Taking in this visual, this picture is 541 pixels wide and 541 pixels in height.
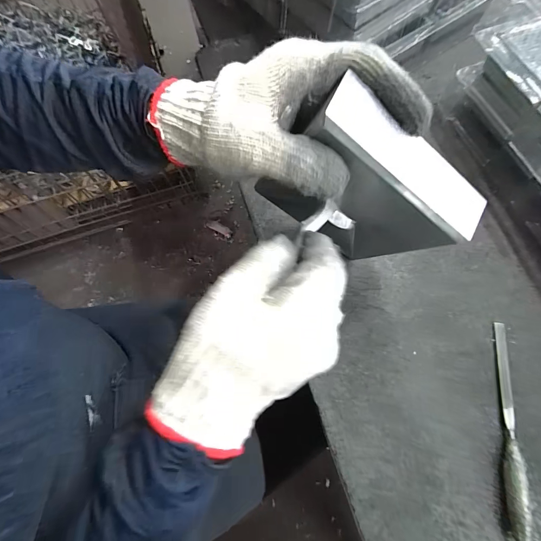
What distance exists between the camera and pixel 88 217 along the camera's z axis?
104.5cm

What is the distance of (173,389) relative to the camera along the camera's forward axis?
0.568 feet

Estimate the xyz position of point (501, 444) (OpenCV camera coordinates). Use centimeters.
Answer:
(20.3, 15.4, 25.9)

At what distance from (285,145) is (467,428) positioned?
285 millimetres

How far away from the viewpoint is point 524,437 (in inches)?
10.15

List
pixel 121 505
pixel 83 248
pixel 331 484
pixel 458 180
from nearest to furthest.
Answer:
pixel 121 505 < pixel 458 180 < pixel 331 484 < pixel 83 248

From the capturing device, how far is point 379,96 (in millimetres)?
183

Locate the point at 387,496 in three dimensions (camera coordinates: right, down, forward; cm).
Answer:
(10.0, 19.2, 24.9)

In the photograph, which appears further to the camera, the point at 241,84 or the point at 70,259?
the point at 70,259

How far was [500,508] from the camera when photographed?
0.796ft

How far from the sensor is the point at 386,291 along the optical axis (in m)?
0.313

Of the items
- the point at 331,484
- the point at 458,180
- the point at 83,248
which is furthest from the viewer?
the point at 83,248

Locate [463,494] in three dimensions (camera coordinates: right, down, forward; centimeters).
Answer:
(16.4, 19.0, 24.8)

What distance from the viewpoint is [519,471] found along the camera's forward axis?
0.240 meters

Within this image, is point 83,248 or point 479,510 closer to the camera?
point 479,510

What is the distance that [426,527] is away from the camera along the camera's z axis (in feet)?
0.790

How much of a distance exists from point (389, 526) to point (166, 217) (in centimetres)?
117.1

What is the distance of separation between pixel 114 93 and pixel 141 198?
868 millimetres

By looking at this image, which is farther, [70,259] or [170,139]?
[70,259]

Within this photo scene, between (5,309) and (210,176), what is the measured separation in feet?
3.563

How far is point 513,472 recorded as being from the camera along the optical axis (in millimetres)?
242

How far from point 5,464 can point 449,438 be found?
12.39 inches

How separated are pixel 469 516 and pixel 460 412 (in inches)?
3.18
